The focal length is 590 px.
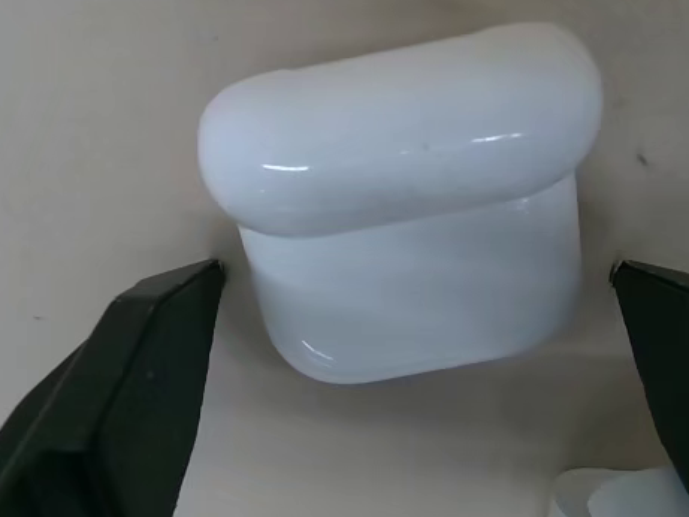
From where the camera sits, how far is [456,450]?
0.338 feet

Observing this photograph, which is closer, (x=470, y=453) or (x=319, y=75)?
(x=319, y=75)

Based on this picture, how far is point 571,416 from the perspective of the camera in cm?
10.1

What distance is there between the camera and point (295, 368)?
98mm

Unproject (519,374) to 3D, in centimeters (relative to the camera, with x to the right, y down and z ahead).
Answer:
(2.9, 2.0, 9.9)

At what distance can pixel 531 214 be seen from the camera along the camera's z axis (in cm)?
8.3

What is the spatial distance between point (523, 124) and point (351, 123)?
2.0 centimetres

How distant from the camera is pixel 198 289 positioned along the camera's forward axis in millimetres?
88

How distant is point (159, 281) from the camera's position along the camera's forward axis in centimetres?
8.7

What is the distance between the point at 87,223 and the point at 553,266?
73mm

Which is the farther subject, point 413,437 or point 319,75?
point 413,437

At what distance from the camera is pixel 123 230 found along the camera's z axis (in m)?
0.095

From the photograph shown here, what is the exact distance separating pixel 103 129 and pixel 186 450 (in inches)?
1.95

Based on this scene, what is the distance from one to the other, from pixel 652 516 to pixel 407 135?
66mm

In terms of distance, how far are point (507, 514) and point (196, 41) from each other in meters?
0.097

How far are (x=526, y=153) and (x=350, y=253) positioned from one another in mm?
29

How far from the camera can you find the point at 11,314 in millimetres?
101

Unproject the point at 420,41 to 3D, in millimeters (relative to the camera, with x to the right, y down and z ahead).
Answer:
(11, -31, 84)

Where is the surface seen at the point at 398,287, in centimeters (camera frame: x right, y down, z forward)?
(0.8, 0.4, 8.7)

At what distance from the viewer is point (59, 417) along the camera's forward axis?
61 millimetres
